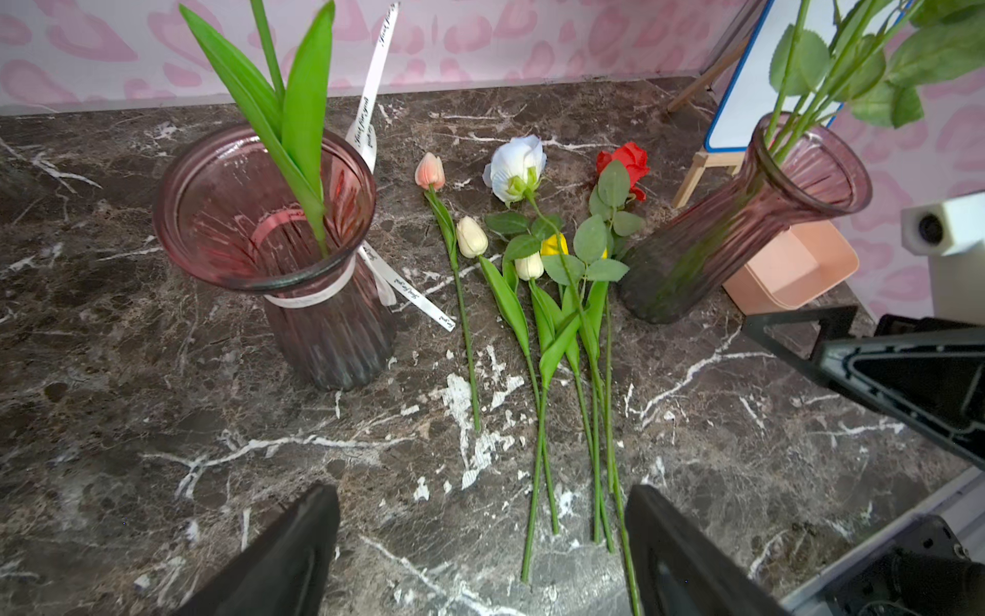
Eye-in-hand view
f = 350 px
Operator: Is the slim leaf at pixel <306, 95> less than 30 centimetres from the gripper's fingertips? Yes or no?
Robot: Yes.
